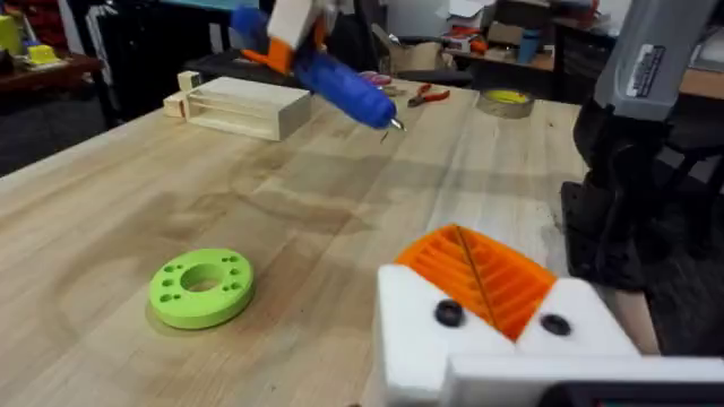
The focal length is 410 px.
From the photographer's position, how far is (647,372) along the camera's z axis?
0.09m

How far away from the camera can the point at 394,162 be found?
62.0cm

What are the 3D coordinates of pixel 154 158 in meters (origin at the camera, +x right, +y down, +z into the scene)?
(-0.297, -0.071, 0.599)

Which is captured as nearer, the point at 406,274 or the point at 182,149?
the point at 406,274

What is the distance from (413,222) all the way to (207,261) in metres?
0.23

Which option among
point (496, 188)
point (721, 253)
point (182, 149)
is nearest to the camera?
point (496, 188)

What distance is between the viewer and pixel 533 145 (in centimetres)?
69.0

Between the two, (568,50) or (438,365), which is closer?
(438,365)

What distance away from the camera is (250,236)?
1.489 ft

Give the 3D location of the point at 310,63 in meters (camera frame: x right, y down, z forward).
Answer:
(-0.049, -0.146, 0.418)

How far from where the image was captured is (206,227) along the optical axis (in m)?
0.47

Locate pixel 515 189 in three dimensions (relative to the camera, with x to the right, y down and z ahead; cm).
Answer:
(21.5, -2.5, 56.5)

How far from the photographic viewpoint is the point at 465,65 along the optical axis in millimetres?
2006

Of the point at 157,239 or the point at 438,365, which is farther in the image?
the point at 157,239

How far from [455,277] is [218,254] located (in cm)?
30.5

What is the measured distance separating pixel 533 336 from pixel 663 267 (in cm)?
177.1

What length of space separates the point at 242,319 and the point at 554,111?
29.34 inches

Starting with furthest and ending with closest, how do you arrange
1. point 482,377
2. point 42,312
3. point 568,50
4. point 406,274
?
point 568,50, point 42,312, point 406,274, point 482,377

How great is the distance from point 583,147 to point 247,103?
496 millimetres

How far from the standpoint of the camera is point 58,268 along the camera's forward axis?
0.40 metres

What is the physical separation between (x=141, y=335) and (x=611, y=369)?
0.35m

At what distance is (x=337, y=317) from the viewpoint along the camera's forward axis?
364mm

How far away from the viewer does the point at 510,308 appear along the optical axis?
0.13 m
